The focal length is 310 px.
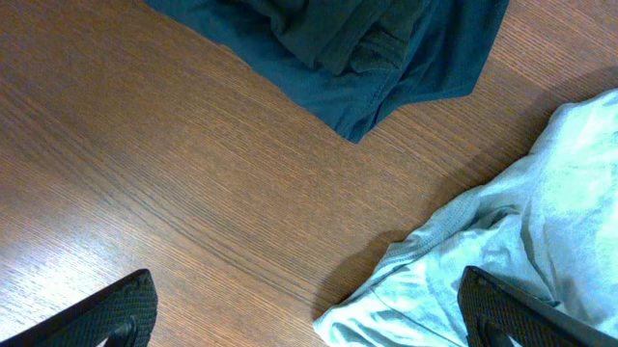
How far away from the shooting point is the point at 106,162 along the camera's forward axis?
0.28 meters

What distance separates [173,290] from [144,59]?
0.686 feet

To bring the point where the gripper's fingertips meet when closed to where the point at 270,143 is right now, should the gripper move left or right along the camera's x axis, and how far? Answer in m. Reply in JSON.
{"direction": "left", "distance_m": 0.033}

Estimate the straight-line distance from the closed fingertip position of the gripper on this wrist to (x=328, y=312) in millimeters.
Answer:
197

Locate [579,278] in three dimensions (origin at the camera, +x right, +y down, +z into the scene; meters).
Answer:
(0.237, 0.092, 0.273)

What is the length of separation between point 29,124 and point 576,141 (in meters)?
0.47

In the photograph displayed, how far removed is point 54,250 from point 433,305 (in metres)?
0.35

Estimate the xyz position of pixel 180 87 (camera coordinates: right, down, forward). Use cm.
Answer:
(-11.3, -7.5, 27.0)

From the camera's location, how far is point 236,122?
271 millimetres

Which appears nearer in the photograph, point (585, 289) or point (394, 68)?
point (394, 68)

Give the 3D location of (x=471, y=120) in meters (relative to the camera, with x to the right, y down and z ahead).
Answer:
(0.137, -0.046, 0.264)

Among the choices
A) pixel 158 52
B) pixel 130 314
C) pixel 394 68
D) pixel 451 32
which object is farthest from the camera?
pixel 158 52

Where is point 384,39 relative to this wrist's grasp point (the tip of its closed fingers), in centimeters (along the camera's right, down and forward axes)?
(5.1, -12.4, 11.4)

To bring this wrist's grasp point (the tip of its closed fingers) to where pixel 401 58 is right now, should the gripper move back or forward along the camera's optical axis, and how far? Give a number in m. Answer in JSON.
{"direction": "forward", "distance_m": 0.121}

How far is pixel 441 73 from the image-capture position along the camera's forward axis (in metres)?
0.24

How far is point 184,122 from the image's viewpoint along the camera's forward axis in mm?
273

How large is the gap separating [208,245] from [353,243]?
13.1cm

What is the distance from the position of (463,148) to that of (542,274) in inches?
5.22

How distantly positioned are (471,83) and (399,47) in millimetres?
76

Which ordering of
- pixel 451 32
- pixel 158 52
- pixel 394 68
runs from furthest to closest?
pixel 158 52, pixel 451 32, pixel 394 68

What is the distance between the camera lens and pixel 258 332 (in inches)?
11.40

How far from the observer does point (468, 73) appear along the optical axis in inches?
9.54

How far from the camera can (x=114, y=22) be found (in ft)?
0.87

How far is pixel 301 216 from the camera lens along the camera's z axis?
0.28 metres

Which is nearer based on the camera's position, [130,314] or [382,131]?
[130,314]

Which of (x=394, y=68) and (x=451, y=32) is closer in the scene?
(x=394, y=68)

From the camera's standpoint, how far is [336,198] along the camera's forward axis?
27.5cm
